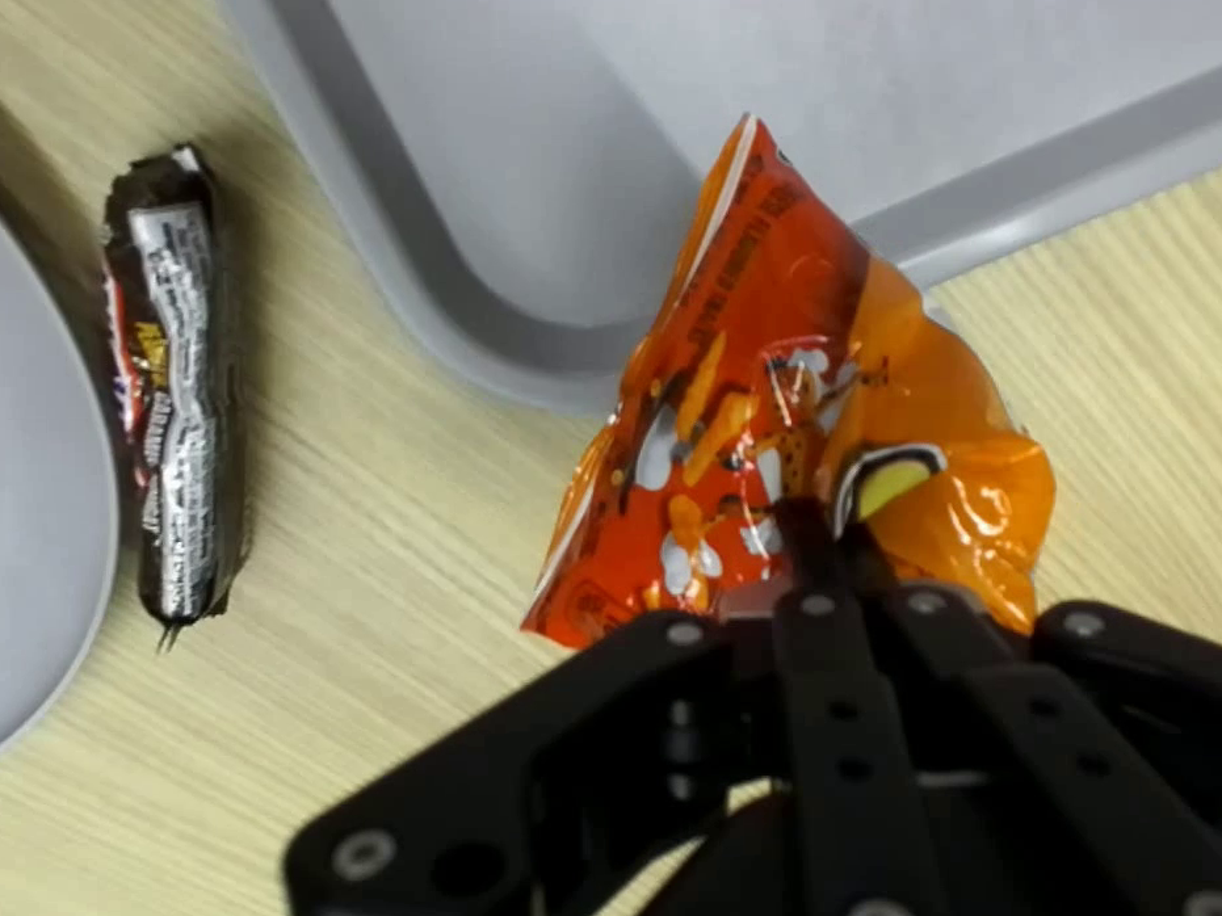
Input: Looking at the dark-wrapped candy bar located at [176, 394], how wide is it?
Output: 3.3cm
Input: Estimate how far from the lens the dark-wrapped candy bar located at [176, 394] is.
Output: 24.4cm
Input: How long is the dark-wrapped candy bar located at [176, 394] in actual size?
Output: 12.5cm
